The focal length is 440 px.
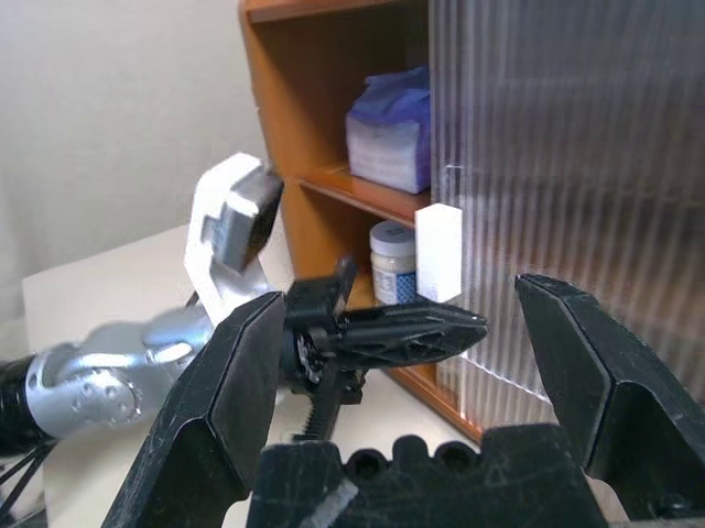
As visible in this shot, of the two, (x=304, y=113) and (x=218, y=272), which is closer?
(x=218, y=272)

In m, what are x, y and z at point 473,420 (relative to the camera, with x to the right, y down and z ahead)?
(0.090, 0.111, 0.303)

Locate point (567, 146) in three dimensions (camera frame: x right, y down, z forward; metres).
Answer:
(0.099, -0.052, 0.192)

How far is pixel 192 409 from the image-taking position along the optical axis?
0.226 feet

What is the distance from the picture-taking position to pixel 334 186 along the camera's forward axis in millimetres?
355

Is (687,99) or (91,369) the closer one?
(687,99)

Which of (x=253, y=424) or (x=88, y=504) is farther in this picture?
(x=88, y=504)

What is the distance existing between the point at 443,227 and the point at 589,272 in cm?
7.8

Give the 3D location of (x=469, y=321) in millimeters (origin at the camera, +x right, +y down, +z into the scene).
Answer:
(62, 29, 217)

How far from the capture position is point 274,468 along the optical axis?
0.203 ft

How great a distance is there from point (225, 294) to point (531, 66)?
17.7cm

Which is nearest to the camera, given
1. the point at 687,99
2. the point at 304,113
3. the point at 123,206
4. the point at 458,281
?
the point at 687,99

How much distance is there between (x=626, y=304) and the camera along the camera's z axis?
195 mm

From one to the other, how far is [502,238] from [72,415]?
0.263 m

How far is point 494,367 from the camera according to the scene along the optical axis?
0.274 metres

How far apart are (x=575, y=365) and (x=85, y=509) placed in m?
0.297

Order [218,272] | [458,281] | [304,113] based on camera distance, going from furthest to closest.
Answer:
[304,113], [458,281], [218,272]

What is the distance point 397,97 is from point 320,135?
0.094 metres

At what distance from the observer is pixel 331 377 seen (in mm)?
219

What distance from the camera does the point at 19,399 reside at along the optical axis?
0.246m

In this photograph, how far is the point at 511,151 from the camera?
0.213 meters

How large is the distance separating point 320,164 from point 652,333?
0.287 meters

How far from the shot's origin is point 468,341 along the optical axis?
218mm
